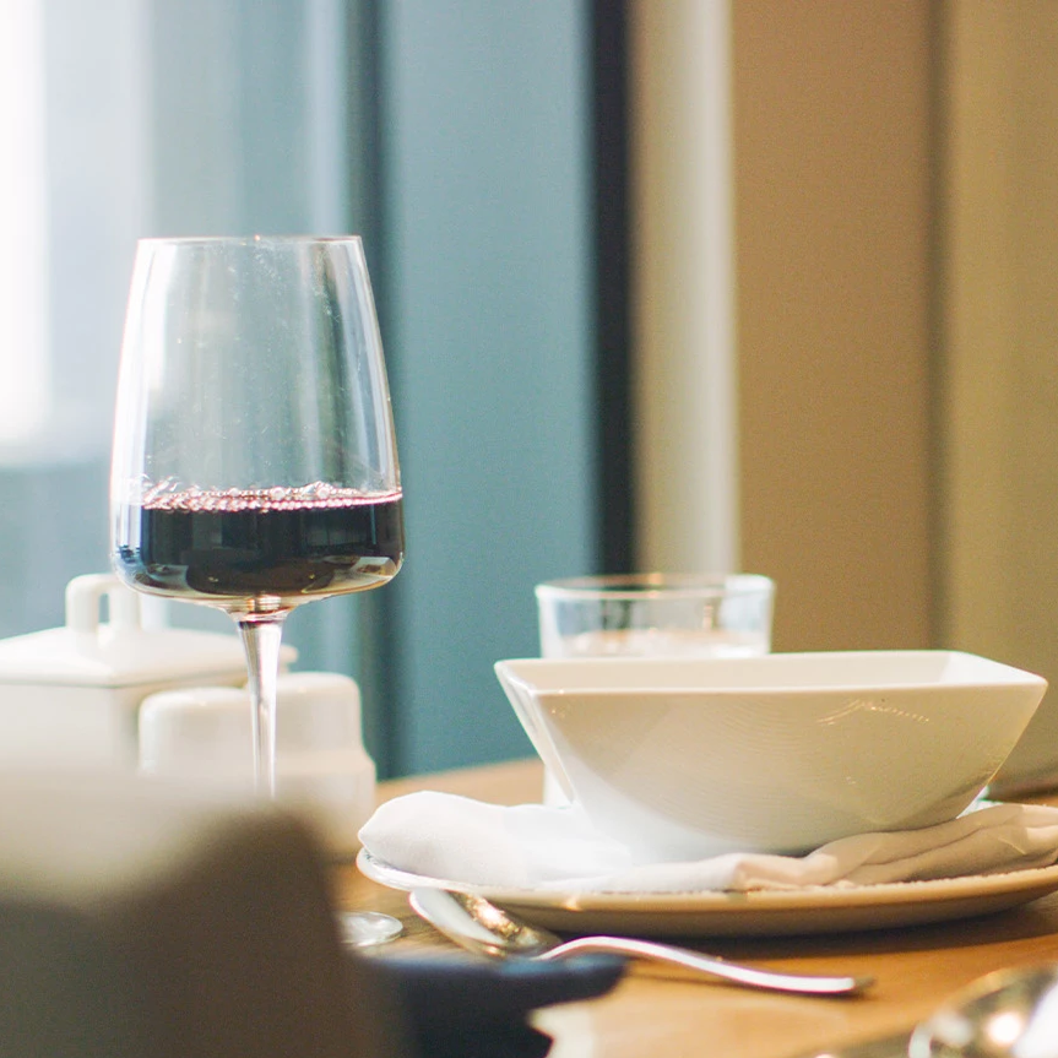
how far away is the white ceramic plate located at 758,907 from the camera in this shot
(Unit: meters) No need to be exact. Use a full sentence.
The white ceramic plate located at 758,907 sits 1.11 meters from the camera.

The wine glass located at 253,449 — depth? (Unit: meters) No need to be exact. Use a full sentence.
The distance between the lens and the wine glass located at 253,449 is 1.16 meters.

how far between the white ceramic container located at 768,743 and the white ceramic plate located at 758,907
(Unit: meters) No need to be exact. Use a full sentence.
From the white ceramic container located at 768,743 to the white ceramic plate located at 758,907 it is 0.06 meters.

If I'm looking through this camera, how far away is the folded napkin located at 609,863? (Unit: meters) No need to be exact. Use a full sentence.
From the lens, the folded napkin located at 609,863 is about 1.18 meters away.

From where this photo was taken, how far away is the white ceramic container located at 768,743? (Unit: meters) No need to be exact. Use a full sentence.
From the viewpoint of this photo, the white ceramic container located at 768,743 is 1.14 meters away.

